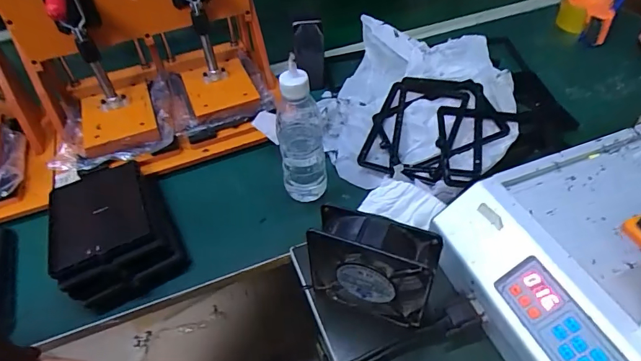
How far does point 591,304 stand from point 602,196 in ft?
0.39

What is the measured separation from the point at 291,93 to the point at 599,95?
1.762 ft

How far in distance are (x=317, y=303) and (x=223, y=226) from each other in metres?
0.19

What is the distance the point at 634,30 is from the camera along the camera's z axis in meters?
0.82

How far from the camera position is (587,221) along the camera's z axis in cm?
36.8

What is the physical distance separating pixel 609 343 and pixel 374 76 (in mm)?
524

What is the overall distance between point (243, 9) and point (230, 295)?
3.086 feet

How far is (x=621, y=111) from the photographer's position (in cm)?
64.9

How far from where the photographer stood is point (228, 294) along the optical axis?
132.9 cm

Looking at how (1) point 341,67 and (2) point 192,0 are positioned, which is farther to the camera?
(1) point 341,67

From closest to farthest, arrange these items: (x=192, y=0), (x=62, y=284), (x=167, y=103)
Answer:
(x=62, y=284)
(x=192, y=0)
(x=167, y=103)

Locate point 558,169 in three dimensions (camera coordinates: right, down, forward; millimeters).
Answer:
(241, -11, 418)

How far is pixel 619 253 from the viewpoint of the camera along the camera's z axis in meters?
0.34

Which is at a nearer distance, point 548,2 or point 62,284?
point 62,284

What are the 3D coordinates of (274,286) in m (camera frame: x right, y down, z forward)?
(-0.150, 0.343, 1.338)

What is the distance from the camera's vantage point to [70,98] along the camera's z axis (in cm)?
67.4

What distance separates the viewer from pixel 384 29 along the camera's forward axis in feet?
2.26

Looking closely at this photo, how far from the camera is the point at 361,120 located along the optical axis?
63.9 cm

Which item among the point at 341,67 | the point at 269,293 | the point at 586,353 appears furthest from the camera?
the point at 269,293

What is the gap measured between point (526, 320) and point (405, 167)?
25.9cm

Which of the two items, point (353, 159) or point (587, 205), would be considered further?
point (353, 159)

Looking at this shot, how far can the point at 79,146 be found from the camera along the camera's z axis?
0.59m

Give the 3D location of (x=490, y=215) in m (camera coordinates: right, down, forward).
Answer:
(0.159, 0.033, 0.387)
